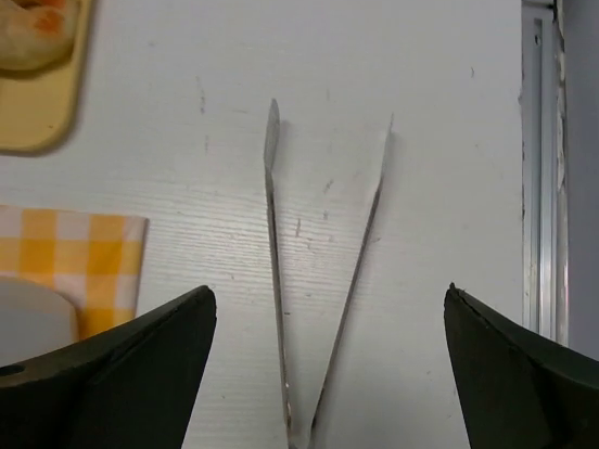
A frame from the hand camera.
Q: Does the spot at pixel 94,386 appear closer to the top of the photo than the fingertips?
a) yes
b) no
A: b
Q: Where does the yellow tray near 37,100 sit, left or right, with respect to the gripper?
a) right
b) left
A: b
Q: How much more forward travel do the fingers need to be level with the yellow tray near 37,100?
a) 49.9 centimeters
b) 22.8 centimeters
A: b
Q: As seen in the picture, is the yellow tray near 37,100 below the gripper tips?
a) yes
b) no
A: b
